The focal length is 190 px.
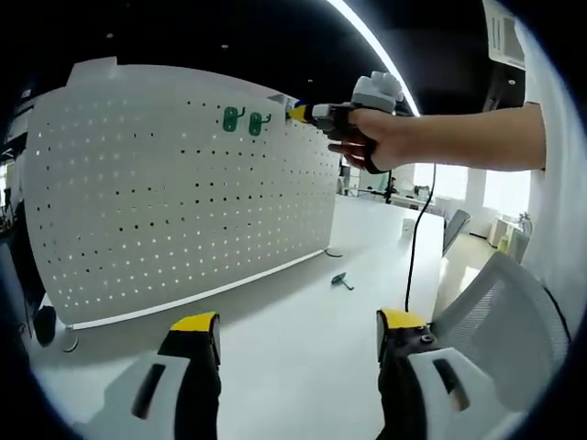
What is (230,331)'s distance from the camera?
25.2 centimetres

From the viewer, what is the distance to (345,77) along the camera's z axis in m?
2.681

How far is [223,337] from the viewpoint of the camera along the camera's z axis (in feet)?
0.773

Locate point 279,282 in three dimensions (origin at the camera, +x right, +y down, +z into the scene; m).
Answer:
(-0.037, 0.126, 0.404)

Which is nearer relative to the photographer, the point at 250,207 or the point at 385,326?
the point at 385,326

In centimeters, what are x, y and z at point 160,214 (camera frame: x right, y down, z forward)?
(-20.0, -1.5, 23.4)

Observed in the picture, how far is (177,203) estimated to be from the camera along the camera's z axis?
0.827ft

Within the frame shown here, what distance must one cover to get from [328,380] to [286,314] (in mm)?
144

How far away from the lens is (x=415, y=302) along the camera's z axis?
334mm

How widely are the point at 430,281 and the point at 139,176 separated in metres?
0.654

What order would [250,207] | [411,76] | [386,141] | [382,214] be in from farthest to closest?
[411,76] > [382,214] > [250,207] > [386,141]

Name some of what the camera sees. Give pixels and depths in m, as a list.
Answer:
- white table (303, 367): 0.203 m

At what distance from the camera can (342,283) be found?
1.363 feet

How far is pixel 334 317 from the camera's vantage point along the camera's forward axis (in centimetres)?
30.5

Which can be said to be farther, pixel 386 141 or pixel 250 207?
pixel 250 207

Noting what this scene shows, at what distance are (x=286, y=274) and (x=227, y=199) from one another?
0.731 ft

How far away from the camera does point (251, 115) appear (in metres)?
0.301

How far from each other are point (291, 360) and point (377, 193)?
2156mm
